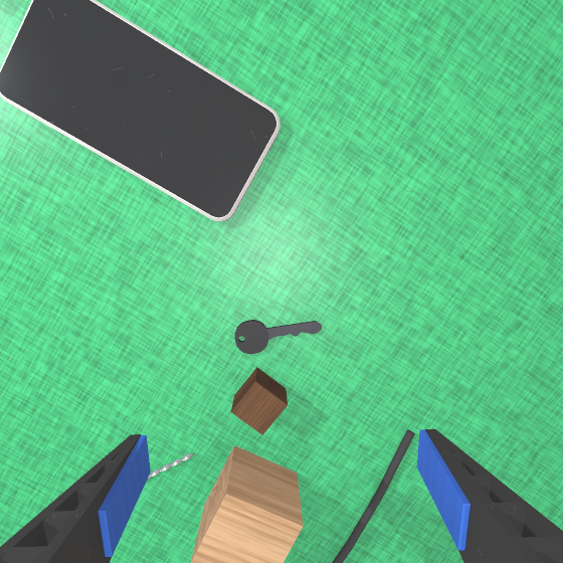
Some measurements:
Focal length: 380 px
the phone at (138,104) observed depth: 8 in
distance from camera to the spot at (480,403): 10 in
the spot at (503,23) camera distance: 8 in
the cube at (259,401) distance to camera: 9 in
distance between the cube at (259,401) and the phone at (138,104): 7 in
camera range to the key at (263,334): 9 in
